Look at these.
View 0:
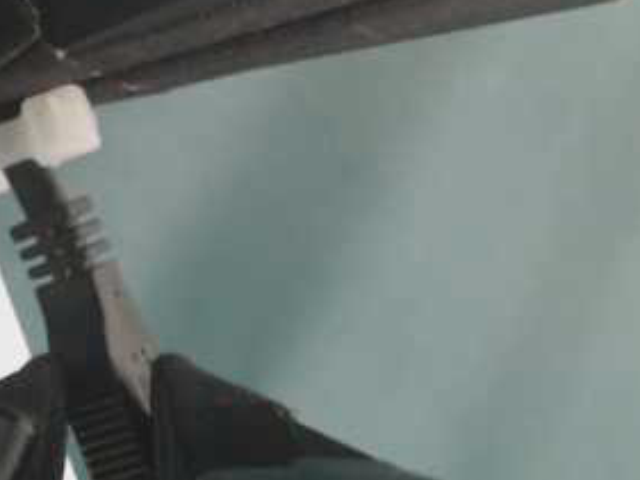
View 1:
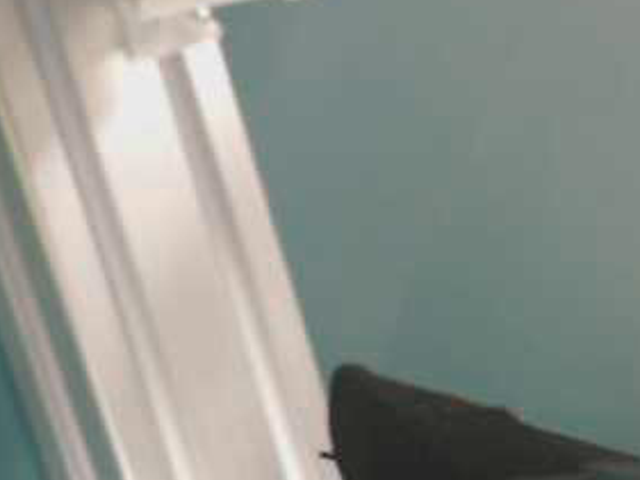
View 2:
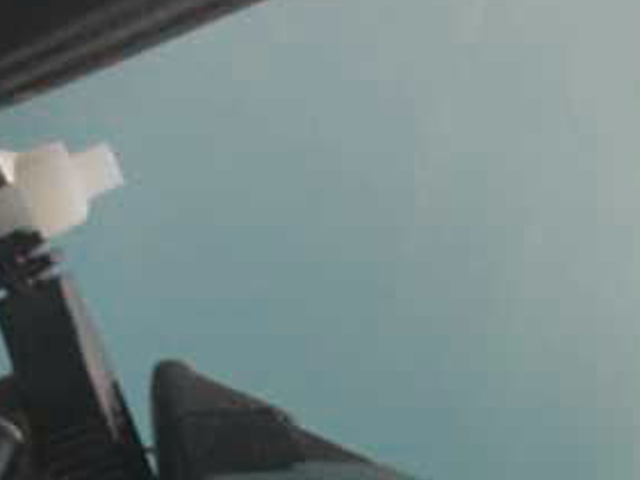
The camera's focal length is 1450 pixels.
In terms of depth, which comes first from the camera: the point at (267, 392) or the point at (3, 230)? the point at (3, 230)
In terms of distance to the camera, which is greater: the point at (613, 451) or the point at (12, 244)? the point at (613, 451)
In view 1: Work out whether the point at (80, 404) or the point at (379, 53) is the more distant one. the point at (379, 53)
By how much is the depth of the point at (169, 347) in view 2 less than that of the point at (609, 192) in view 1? 0.218 meters
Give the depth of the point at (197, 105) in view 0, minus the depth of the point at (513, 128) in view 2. -0.049 meters
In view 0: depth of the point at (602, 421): 0.328 meters
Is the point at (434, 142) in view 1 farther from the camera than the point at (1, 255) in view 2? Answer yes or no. yes
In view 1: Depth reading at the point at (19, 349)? 0.294 meters
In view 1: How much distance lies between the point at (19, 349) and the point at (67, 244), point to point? 0.027 meters
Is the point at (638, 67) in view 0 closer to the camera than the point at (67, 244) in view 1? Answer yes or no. no
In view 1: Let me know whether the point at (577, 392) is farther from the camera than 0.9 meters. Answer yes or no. no
